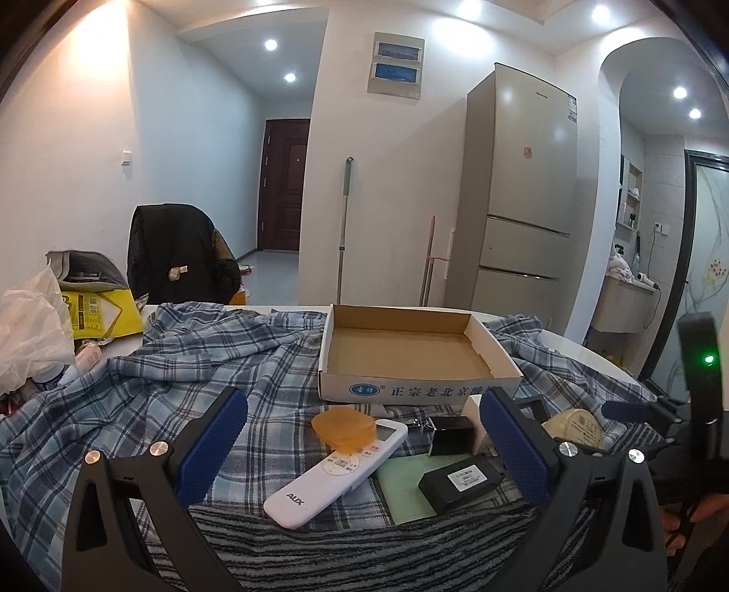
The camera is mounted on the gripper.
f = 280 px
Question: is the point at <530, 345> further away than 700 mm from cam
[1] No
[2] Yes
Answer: [1]

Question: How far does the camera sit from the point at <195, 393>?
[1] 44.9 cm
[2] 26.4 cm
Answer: [2]

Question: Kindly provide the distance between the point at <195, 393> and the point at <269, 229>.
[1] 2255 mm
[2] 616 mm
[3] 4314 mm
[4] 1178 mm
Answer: [3]

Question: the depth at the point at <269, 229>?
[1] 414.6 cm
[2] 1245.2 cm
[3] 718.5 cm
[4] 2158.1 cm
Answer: [1]

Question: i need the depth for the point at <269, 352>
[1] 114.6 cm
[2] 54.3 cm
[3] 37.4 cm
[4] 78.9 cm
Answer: [3]

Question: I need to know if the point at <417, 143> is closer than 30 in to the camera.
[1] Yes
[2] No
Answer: [2]

